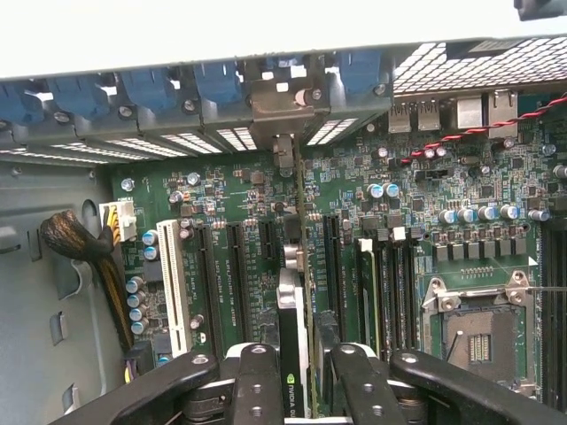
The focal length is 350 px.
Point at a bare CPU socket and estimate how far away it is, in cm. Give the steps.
Pixel: (478, 336)
Opposite edges: (443, 340), (516, 344)
Size in the image = sqrt((516 - 443)^2 + (344 - 340)^2) = 73 px
Real size: about 5.2 cm
Distance = focal length * real size / size in the image = 350 * 5.2 / 73 = 24.9 cm
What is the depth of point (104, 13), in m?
0.07
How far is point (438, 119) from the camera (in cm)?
20.7
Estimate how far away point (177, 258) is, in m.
0.22
